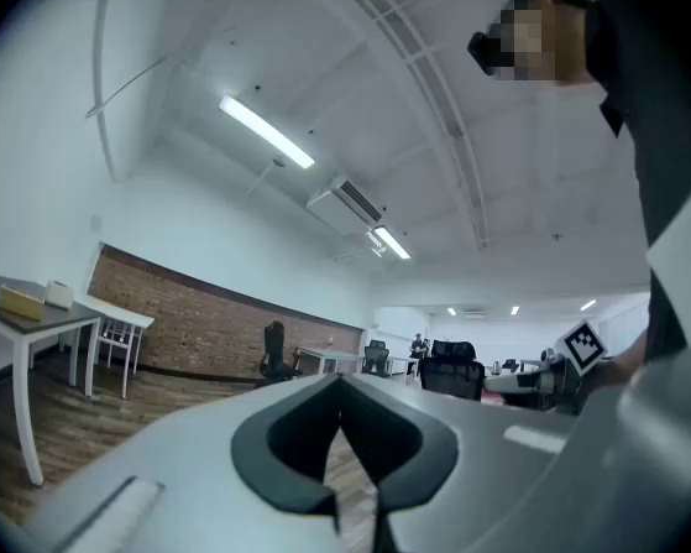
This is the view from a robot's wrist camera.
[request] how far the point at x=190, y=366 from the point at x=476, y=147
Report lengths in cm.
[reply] 465.4 cm.
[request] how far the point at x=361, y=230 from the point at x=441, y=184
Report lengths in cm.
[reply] 141.7 cm.
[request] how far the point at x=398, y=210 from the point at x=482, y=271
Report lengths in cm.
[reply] 211.5 cm.
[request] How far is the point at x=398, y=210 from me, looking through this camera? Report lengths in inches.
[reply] 125.5 in.
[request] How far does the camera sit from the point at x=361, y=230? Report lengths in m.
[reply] 2.888 m.
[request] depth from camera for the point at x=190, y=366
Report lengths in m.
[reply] 1.923 m.
